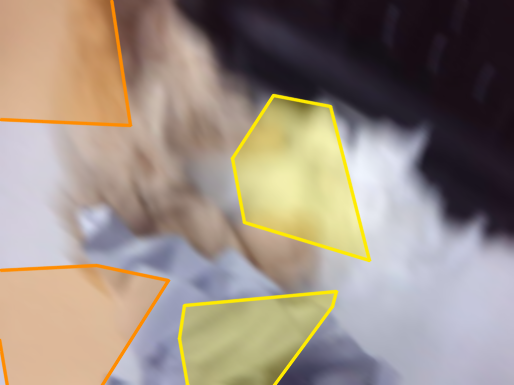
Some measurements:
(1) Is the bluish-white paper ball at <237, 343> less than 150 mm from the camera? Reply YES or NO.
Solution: YES
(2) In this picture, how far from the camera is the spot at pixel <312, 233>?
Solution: About 142 mm
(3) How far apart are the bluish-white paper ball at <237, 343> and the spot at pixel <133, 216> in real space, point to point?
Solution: About 58 mm
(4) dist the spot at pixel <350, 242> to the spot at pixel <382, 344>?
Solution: About 37 mm
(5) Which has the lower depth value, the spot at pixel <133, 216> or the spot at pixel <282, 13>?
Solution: The spot at pixel <133, 216>
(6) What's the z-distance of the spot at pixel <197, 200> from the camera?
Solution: About 134 mm
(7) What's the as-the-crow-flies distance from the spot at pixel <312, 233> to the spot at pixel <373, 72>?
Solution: About 64 mm
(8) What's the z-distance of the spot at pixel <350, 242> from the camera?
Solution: About 145 mm
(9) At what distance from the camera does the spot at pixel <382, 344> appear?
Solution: About 139 mm
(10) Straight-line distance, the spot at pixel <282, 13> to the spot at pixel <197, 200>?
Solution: About 77 mm
